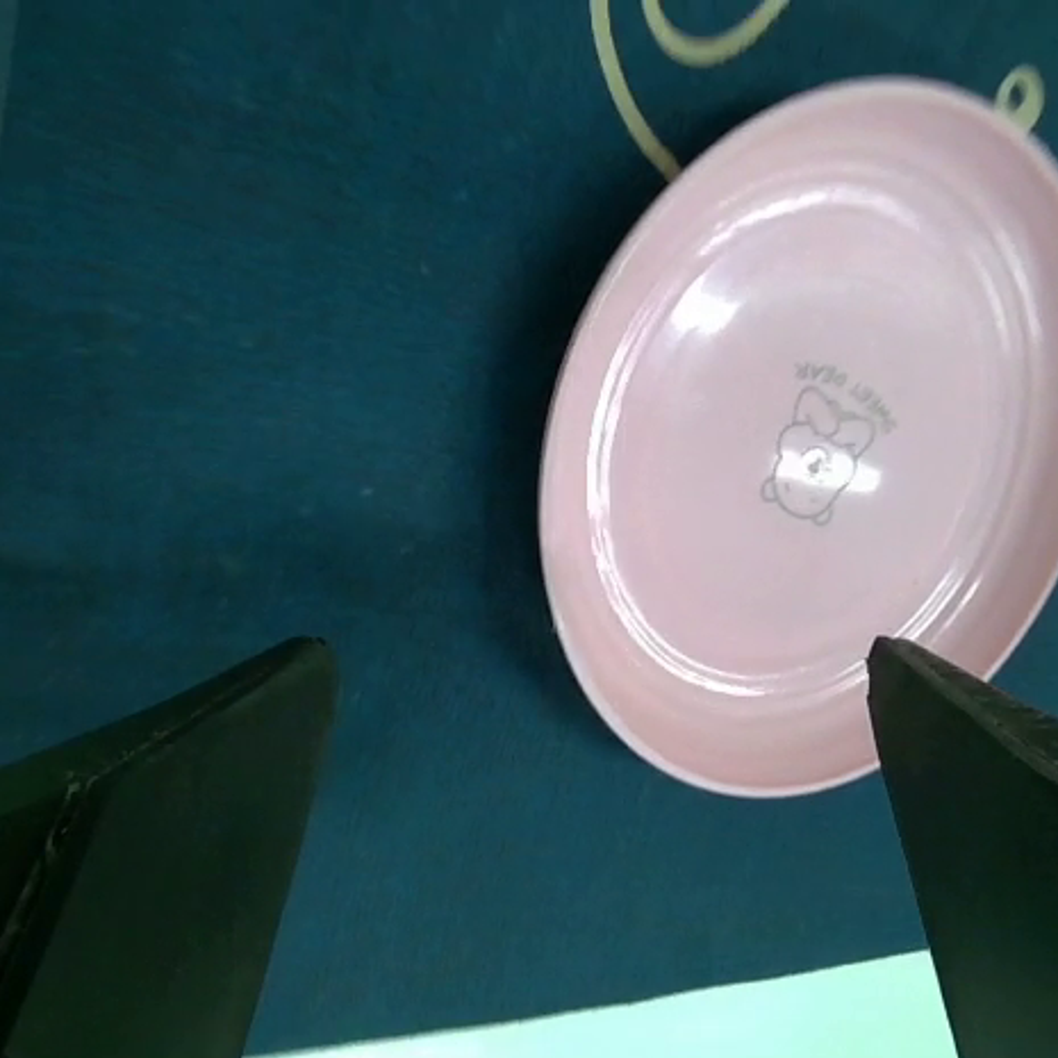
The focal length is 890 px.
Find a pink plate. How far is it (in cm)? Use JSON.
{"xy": [827, 431], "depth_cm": 26.2}
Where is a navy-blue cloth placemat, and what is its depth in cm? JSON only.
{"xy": [251, 262], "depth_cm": 18.2}
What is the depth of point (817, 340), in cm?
25.0
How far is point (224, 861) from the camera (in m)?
0.109
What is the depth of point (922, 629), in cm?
30.3
